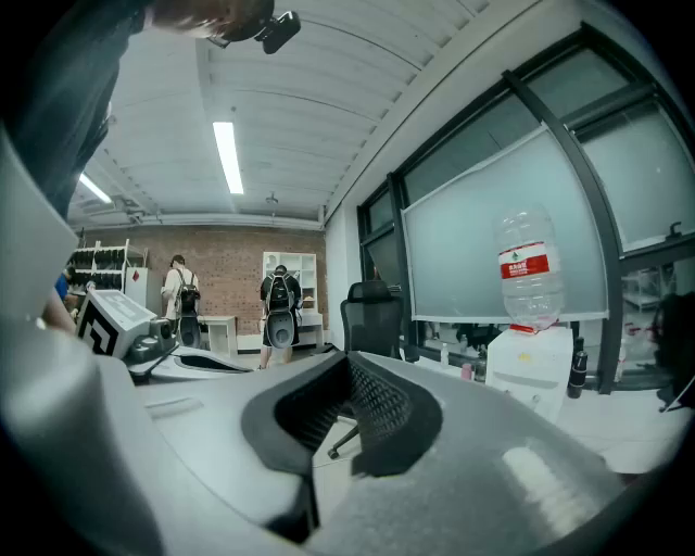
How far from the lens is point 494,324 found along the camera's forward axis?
935 millimetres

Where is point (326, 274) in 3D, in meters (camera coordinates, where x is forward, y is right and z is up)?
(3.228, -0.433, 0.000)

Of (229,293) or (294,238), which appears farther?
(294,238)

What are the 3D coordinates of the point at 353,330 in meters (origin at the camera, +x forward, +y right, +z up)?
(1.238, 0.041, -0.439)

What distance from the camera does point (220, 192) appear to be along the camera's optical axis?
2.088 metres

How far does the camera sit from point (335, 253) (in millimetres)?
2834

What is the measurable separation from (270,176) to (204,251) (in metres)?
1.826

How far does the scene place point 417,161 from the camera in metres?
1.543

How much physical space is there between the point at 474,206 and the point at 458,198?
16.7 cm

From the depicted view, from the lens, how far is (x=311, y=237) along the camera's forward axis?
10.636ft

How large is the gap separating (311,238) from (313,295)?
115.8 centimetres

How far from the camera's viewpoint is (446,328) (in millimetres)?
1345

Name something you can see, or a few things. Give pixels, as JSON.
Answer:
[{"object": "dispenser", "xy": [532, 353]}]

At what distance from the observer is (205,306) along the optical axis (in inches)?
91.24

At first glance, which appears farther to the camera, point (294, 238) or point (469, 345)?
point (294, 238)

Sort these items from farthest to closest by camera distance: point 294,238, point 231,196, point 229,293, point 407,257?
point 294,238, point 229,293, point 231,196, point 407,257

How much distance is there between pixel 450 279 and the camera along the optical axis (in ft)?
4.193

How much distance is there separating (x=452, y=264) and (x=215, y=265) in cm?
346.6
